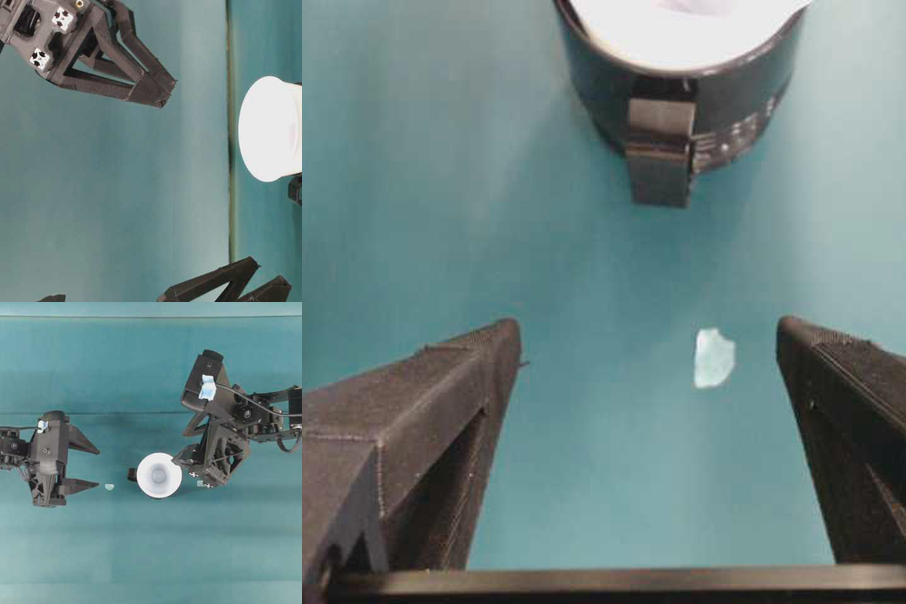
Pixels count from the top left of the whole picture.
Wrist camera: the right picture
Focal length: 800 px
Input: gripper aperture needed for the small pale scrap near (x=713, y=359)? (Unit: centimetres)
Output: ~1.3 cm.
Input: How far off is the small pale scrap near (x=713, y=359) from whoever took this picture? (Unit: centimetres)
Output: ~24.4 cm.
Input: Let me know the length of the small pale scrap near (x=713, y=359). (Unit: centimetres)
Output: ~1.9 cm.
